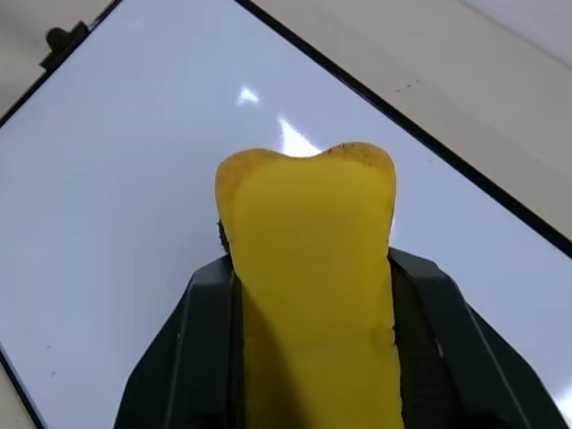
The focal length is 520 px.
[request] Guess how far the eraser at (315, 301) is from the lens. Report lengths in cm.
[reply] 8
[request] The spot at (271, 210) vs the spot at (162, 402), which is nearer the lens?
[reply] spot at (162, 402)
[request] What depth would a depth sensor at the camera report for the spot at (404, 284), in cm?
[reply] 8
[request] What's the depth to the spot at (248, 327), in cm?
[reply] 8
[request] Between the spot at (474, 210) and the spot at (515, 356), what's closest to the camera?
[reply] spot at (515, 356)
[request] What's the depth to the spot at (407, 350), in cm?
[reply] 8
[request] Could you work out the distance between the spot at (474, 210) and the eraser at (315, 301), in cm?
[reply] 12
